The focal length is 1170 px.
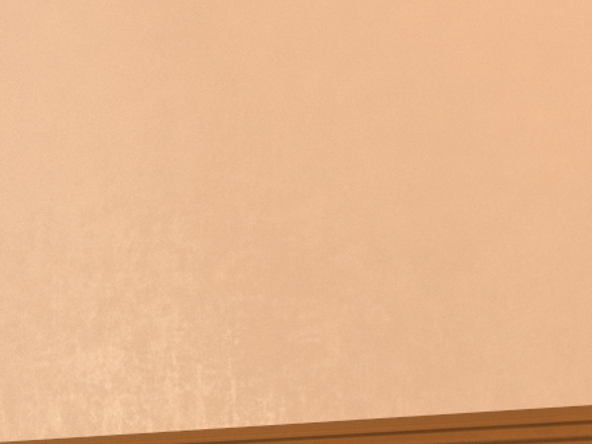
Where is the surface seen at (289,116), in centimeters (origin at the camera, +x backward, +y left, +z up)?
(-270, 2, 22)

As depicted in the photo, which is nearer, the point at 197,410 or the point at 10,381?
the point at 197,410

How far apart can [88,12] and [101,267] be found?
626mm

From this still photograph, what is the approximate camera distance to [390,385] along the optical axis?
241cm

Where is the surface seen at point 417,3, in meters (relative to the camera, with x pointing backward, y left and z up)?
(-2.63, -0.24, 0.43)

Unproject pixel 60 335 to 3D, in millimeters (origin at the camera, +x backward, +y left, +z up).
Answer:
(-2827, 564, -264)

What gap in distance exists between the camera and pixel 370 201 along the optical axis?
100 inches

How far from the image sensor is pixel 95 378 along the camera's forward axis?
275cm

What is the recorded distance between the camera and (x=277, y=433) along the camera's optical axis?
97.6 inches

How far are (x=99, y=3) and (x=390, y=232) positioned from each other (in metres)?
1.00

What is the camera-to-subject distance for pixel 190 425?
260 centimetres

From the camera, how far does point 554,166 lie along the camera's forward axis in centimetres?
239

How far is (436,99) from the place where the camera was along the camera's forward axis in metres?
2.55

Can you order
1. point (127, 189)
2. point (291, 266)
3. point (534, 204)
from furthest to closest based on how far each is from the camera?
point (127, 189) → point (291, 266) → point (534, 204)

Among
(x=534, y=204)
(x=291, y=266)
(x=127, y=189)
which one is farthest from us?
(x=127, y=189)

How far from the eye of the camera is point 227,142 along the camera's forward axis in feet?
9.03

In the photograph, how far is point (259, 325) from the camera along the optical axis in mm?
2587

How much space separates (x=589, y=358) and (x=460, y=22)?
2.49ft

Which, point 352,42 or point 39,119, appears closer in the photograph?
point 352,42

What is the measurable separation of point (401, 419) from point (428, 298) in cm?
25

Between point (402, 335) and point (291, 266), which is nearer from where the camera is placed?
point (402, 335)

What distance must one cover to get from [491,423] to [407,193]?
523 millimetres

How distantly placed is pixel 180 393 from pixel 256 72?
2.37 ft
